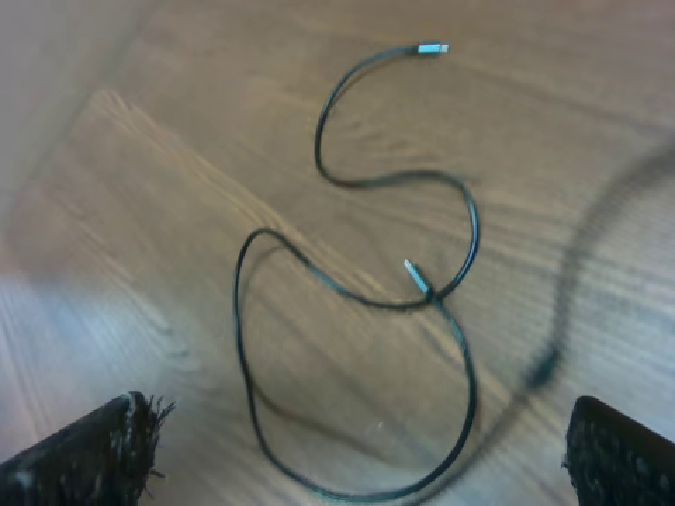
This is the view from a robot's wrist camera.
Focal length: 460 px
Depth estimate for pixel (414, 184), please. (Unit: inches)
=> It's about 15.7 inches away.
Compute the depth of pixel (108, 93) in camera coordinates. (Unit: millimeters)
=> Roughly 745 millimeters.
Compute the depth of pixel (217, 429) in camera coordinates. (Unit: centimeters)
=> 41.7 centimeters or so.
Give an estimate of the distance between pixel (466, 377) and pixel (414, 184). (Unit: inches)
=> Straight line: 6.7 inches.
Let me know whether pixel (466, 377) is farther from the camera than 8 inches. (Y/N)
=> Y
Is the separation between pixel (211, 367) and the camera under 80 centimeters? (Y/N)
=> Y
